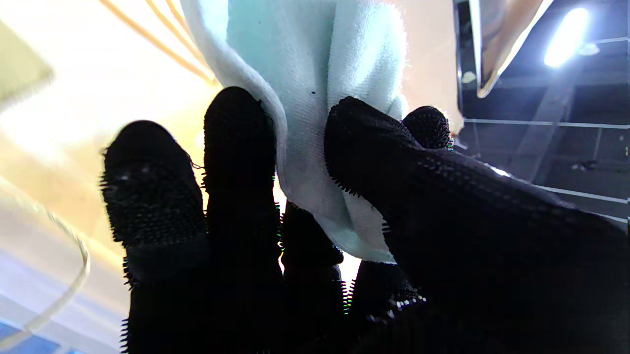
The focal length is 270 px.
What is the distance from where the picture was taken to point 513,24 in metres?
1.371

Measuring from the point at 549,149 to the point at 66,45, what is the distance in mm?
3461

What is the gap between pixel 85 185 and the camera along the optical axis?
1.213 ft

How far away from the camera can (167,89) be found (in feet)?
1.475

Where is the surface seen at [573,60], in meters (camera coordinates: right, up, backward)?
(2.932, 1.339, -2.949)

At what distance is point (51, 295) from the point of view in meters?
0.341

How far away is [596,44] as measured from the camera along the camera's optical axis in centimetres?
291.6

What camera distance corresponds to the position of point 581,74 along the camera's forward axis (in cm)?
289.8

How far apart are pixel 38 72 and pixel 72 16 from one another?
9.5cm

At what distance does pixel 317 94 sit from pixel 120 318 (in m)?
0.479

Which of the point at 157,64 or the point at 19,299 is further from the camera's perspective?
the point at 157,64

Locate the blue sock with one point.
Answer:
(315,73)

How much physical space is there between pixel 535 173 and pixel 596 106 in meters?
1.012

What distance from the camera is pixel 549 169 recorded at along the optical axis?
257.6 cm

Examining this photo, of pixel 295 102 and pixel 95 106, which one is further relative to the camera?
pixel 95 106

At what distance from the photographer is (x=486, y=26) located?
4.136 ft

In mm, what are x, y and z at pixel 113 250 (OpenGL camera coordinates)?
(-284, -101, -385)
